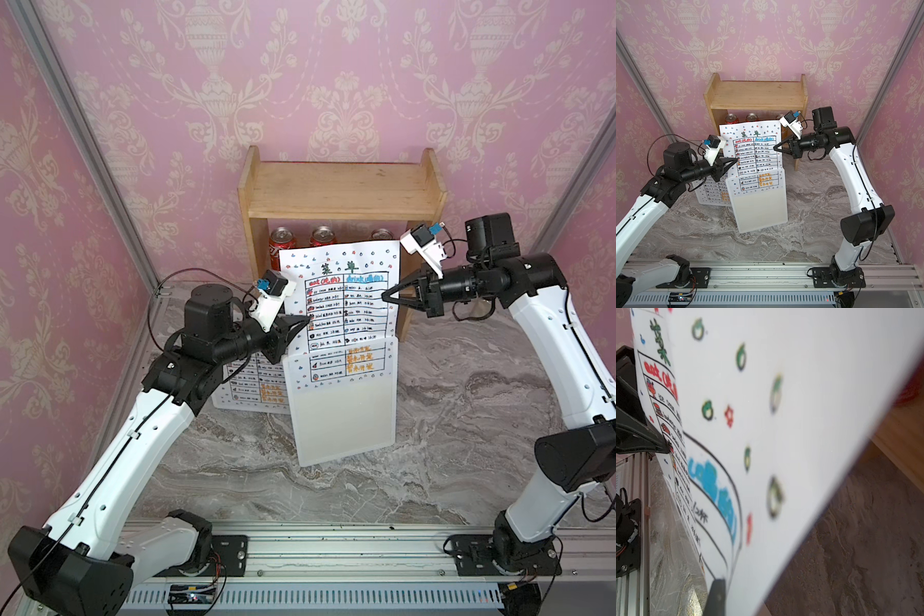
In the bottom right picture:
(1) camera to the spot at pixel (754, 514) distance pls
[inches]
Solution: 2.8in.
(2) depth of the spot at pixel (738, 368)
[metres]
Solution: 0.060m.
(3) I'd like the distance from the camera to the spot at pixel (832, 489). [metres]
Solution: 0.051m.
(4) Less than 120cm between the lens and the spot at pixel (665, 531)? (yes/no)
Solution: Yes.
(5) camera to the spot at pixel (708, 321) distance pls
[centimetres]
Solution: 6.6cm.
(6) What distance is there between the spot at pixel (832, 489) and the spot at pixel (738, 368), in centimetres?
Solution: 3.5cm.
